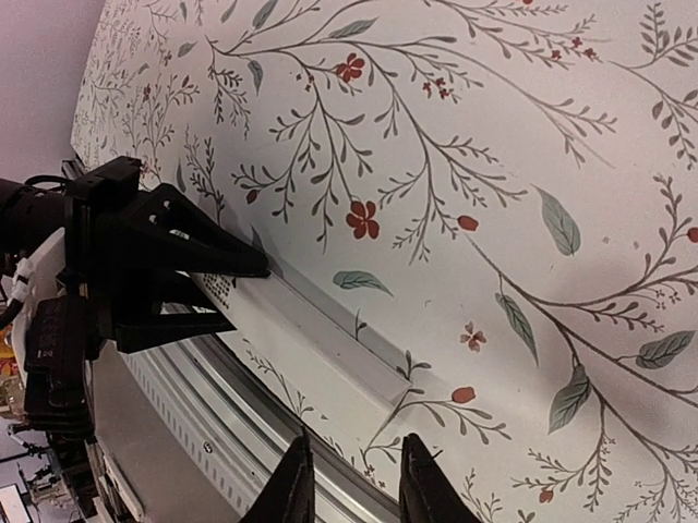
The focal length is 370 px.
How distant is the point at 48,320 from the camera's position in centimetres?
10.3

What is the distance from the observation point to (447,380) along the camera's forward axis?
147 millimetres

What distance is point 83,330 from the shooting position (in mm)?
108

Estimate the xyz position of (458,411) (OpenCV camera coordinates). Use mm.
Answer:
(46, 64, 144)

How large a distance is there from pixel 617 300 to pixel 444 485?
9.0cm

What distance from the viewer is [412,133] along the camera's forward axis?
0.481 feet

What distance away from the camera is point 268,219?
0.658 ft

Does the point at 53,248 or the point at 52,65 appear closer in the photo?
the point at 53,248

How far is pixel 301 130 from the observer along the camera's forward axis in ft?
0.597

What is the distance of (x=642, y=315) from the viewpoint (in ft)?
0.328

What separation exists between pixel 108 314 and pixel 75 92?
616 mm

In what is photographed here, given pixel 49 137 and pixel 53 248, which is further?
pixel 49 137

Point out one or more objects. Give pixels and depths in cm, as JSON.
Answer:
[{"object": "remote", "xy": [322, 327], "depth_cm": 16.9}]

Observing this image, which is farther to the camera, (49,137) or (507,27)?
(49,137)

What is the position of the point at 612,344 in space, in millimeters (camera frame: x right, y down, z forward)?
(92, 30, 107)

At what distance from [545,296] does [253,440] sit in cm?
20.8

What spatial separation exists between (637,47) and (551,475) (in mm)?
168

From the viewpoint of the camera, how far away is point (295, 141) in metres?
0.185
